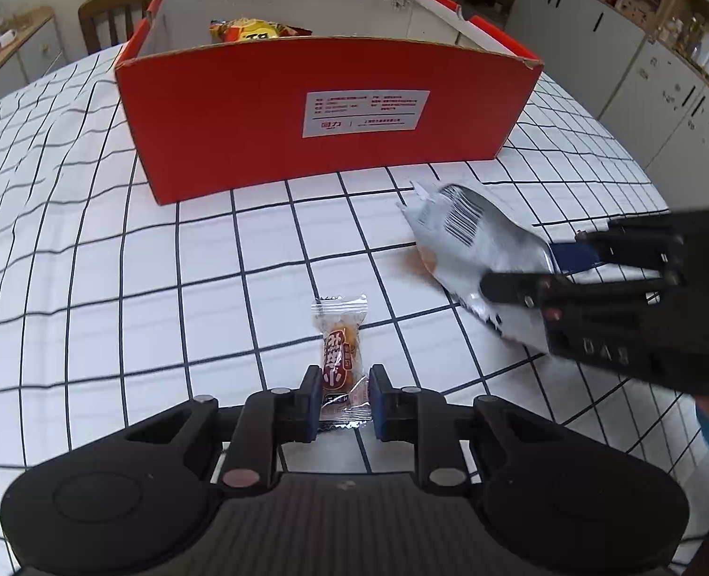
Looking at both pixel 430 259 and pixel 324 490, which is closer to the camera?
pixel 324 490

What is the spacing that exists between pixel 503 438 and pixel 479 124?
0.236 m

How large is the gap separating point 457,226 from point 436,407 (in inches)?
4.48

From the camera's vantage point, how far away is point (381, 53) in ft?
0.525

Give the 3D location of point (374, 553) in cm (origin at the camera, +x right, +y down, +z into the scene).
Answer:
(0.3, 4.0, 4.2)

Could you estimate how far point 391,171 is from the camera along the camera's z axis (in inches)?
9.96

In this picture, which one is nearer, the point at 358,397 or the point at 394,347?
the point at 358,397

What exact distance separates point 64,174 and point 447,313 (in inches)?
12.36

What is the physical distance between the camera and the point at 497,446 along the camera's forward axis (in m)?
0.071

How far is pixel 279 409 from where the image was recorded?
0.318ft

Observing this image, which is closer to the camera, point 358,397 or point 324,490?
point 324,490

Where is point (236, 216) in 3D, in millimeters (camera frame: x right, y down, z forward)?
(-74, -45, 212)

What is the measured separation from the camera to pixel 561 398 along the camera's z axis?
18.4 centimetres

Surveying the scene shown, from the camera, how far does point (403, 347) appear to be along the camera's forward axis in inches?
7.33

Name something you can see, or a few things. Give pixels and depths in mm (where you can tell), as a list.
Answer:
- wooden chair (109, 11)
- silver bag (467, 239): 179 mm
- yellow-orange snack bag (254, 30): 236 mm
- red cardboard box (236, 132): 180 mm
- small clear-wrapped brown snack (340, 352)

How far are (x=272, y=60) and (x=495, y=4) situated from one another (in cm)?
287.5

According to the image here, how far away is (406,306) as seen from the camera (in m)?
0.199

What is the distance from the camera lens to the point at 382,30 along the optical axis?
328 mm
